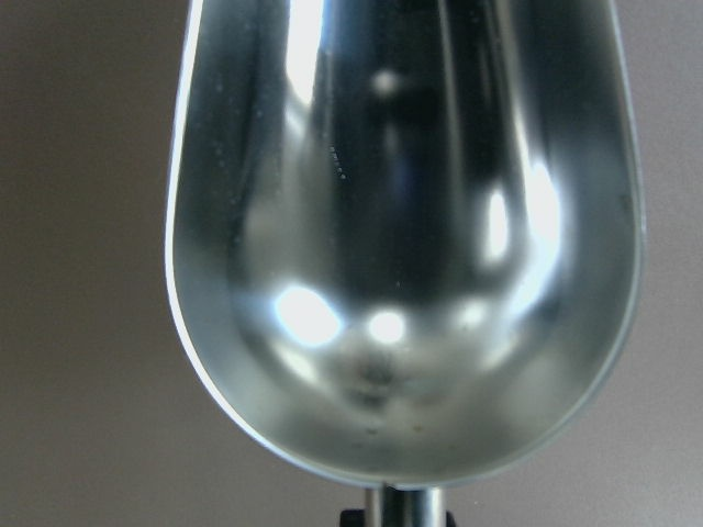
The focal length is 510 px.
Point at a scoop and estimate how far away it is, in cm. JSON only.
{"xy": [406, 231], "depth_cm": 10.3}
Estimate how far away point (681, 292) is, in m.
0.21
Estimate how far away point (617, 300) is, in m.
0.10
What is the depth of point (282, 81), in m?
0.10
